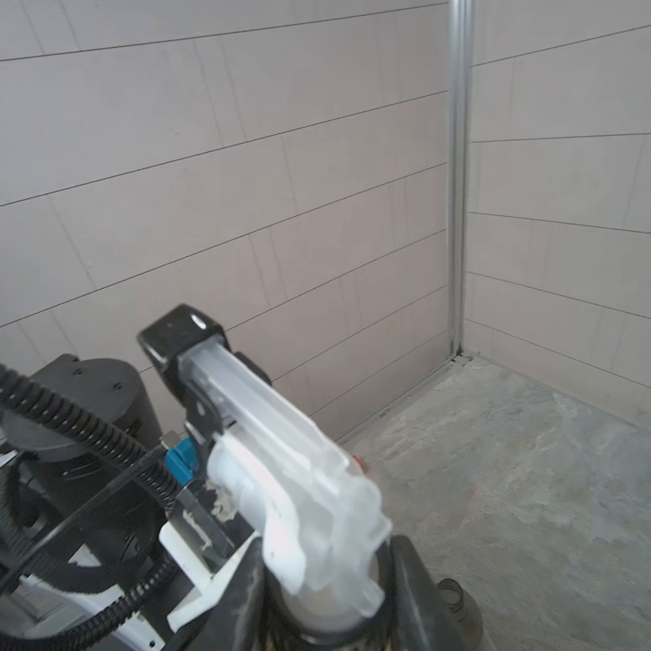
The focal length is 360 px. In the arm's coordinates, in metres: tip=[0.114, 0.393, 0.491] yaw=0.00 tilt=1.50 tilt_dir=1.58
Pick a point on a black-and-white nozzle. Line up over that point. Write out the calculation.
Black-and-white nozzle: pixel (284, 479)
Going straight down, the gripper lands at: (329, 554)
Offset right in the image ≈ -0.003 m
Offset up in the image ≈ -0.003 m
Image right, in the arm's axes = (cos(yaw), sin(yaw)) = (cos(0.00), sin(0.00)) = (1.000, 0.000)
Image up, in the arm's axes = (-sin(yaw), cos(yaw)) = (0.000, 1.000)
Move = offset right * image right + offset up * image up = -0.003 * (1.000, 0.000) + (-0.003) * (0.000, 1.000) = (-0.003, -0.003) m
New position = tip + move = (0.114, 0.393) + (-0.003, -0.003) = (0.111, 0.390) m
Distance to move = sqrt((-0.003)^2 + (-0.003)^2) = 0.004 m
Already lined up (within 0.02 m)? 0.004 < 0.02, so yes
